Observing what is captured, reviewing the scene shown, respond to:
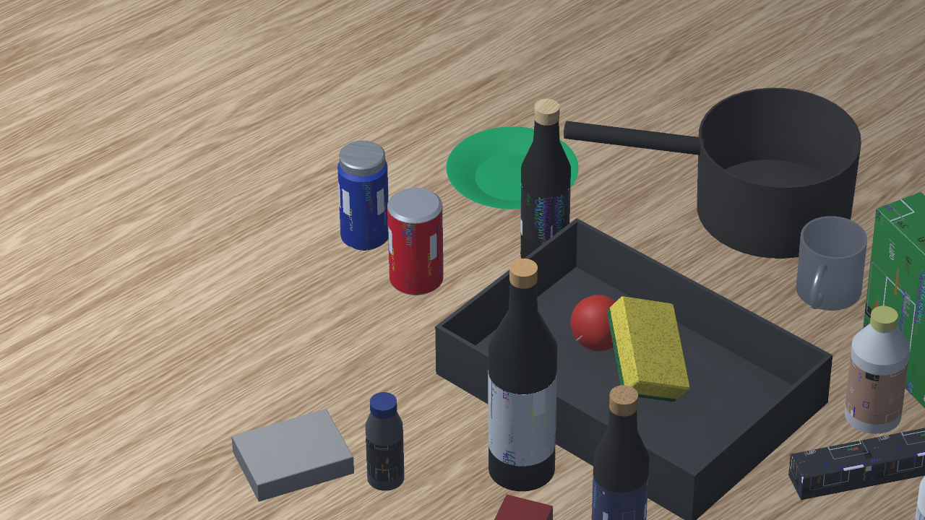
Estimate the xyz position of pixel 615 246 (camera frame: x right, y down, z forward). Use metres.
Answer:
(0.184, -0.016, 3.534)

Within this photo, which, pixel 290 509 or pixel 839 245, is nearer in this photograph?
pixel 290 509

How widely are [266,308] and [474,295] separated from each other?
0.830ft

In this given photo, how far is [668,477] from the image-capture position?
10.695 ft

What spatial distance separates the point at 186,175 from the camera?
3.751 metres

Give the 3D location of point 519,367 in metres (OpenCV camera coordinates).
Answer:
(0.062, 0.118, 3.193)

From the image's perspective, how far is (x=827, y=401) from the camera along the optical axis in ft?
11.226

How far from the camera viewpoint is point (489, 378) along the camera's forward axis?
324.0 cm

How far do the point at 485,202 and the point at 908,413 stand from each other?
61.3 centimetres

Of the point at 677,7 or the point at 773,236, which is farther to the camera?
the point at 677,7

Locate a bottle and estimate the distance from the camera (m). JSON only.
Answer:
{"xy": [621, 463], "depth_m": 3.130}

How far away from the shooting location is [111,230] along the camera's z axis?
144.45 inches

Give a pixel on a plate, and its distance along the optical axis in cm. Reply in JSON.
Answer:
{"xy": [495, 165], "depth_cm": 375.7}

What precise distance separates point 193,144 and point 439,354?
549 millimetres

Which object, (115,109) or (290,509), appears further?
(115,109)

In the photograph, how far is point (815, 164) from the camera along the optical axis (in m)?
3.742

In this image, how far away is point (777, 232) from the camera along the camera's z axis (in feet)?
11.786

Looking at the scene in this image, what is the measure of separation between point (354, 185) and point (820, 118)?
603 millimetres

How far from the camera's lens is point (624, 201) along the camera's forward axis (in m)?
3.707
